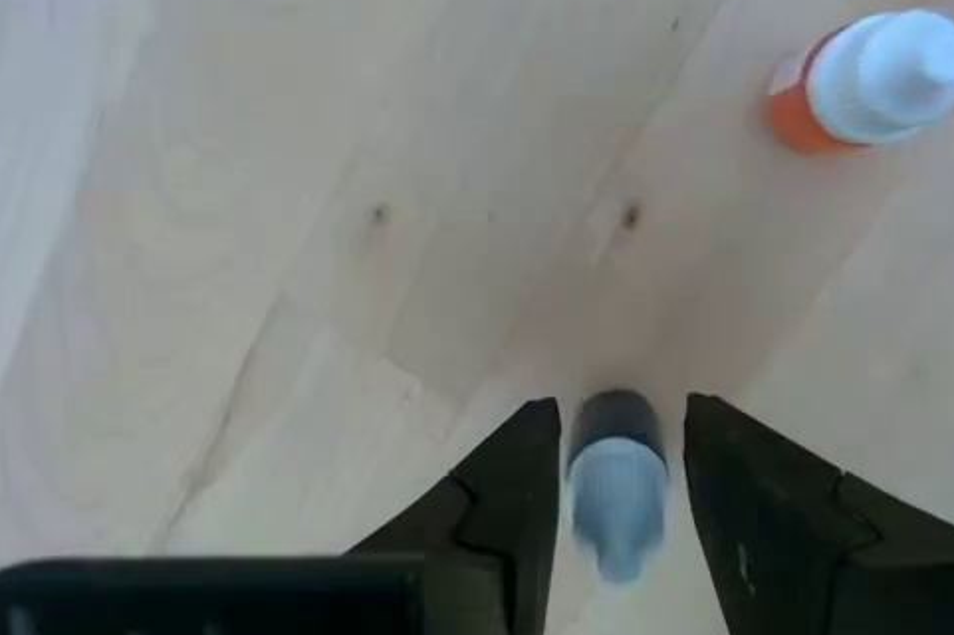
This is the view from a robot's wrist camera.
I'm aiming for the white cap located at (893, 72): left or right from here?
right

